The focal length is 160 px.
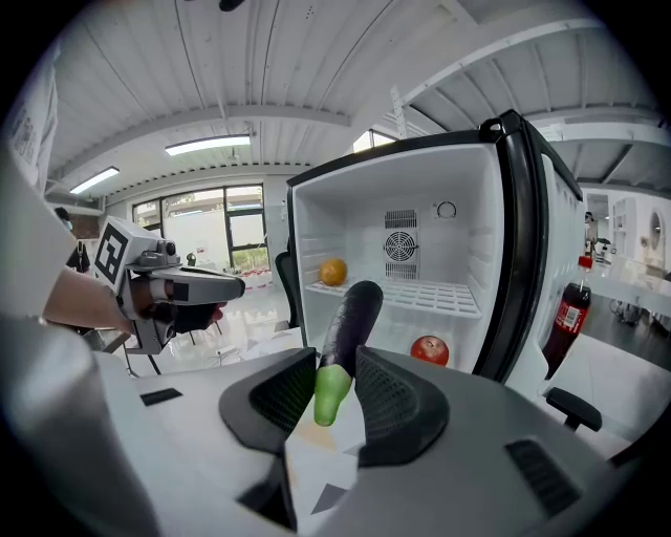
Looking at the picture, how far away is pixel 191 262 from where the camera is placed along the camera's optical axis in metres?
2.573

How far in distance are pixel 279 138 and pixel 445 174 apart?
3122 mm

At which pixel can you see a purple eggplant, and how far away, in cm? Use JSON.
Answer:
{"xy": [352, 316], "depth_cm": 12.3}

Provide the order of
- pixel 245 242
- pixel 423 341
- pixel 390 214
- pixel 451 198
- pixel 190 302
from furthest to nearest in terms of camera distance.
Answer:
pixel 245 242 → pixel 390 214 → pixel 451 198 → pixel 423 341 → pixel 190 302

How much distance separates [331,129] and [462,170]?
2753 millimetres

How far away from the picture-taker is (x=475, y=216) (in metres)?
0.240

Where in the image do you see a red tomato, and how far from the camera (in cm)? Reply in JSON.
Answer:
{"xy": [429, 350], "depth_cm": 26.5}

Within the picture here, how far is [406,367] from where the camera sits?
6.7 centimetres

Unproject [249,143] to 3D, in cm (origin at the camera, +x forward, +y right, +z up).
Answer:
(167.8, -120.2, 171.9)

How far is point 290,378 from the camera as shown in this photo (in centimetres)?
7.3

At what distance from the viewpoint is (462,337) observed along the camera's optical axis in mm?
265

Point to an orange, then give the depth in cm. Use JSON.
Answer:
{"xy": [332, 271], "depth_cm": 34.8}

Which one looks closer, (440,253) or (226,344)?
(440,253)

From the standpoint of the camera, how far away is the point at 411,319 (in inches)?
17.20

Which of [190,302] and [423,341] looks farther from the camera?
[423,341]

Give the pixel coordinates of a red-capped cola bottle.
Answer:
(567, 312)

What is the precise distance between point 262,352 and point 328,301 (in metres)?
0.280

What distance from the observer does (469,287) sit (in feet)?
0.927

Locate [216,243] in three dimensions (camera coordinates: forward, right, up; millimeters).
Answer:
(3018, -2670, 546)

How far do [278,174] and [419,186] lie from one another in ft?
12.501

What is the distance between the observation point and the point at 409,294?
291 millimetres
